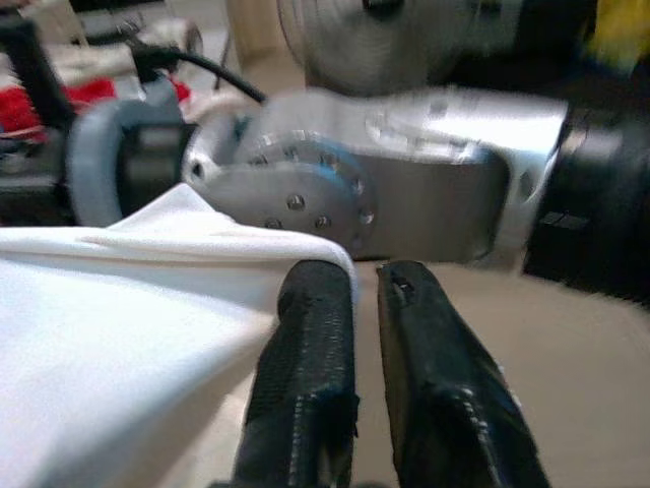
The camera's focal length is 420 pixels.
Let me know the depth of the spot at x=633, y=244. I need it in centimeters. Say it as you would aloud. Thirteen centimetres
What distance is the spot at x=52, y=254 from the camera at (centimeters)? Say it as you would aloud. Ten centimetres
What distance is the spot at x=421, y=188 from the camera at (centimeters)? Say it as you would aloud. Thirteen centimetres
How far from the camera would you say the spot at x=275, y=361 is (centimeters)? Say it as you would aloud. Six centimetres
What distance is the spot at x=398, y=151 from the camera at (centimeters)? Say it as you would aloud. Thirteen centimetres
